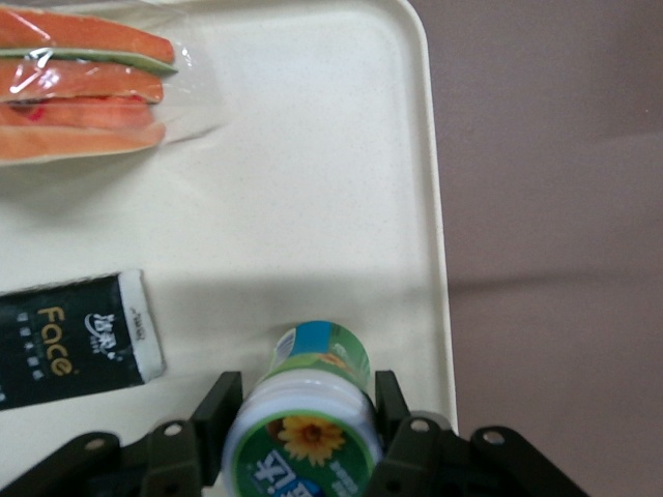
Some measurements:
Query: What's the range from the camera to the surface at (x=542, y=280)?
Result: About 8.3 in.
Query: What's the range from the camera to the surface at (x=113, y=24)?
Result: About 6.2 in.
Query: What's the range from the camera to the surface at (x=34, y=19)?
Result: About 5.1 in.
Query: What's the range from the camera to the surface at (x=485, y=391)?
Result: About 8.6 in.
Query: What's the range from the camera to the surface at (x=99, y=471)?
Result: About 3.7 in.
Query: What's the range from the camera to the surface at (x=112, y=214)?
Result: About 7.9 in.
